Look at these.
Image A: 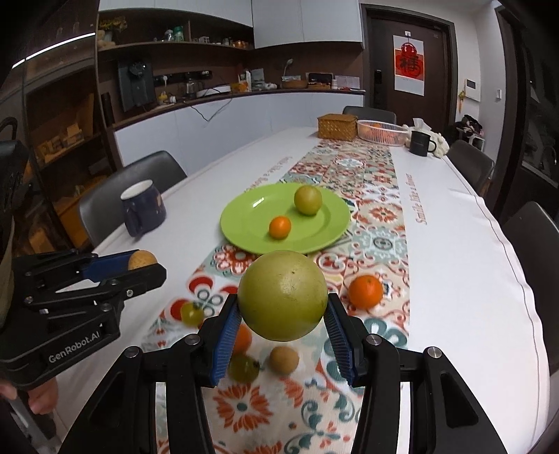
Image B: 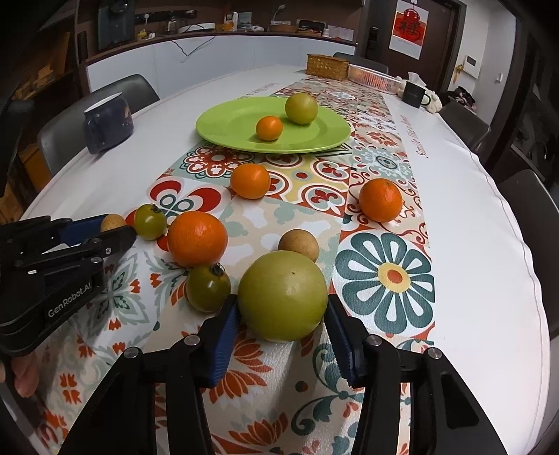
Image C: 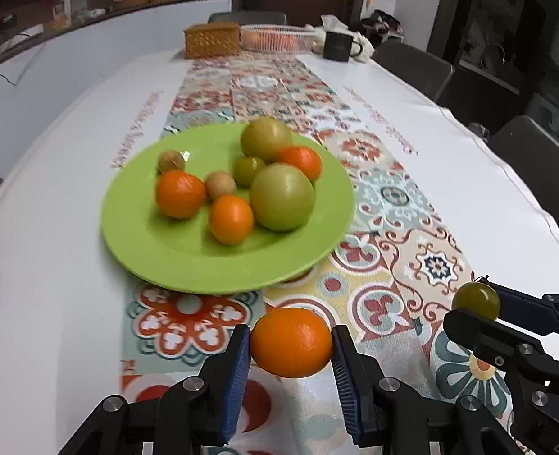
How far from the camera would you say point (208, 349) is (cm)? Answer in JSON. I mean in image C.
{"answer_cm": 15.0}
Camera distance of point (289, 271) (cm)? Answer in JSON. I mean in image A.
{"answer_cm": 9.8}
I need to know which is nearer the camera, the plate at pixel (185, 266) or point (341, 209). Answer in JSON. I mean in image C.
{"answer": "plate at pixel (185, 266)"}
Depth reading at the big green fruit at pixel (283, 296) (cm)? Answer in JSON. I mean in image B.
{"answer_cm": 9.2}
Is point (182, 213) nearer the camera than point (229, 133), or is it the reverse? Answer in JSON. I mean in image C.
{"answer": "point (182, 213)"}
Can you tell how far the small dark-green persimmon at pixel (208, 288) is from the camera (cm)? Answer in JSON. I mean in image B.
{"answer_cm": 11.1}
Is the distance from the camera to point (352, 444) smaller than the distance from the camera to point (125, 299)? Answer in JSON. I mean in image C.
{"answer": true}
